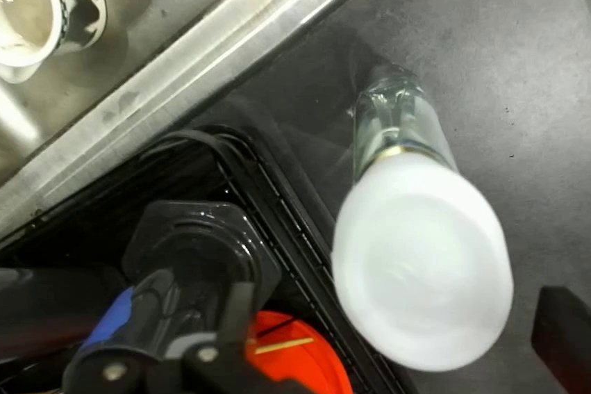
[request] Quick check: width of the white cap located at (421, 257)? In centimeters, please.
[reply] 4.8cm, roughly.
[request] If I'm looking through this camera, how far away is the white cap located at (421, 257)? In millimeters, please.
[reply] Its depth is about 142mm.
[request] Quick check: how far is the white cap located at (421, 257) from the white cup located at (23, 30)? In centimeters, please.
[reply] I get 42.9cm.
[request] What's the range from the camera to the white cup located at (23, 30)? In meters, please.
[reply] 0.424m or so.
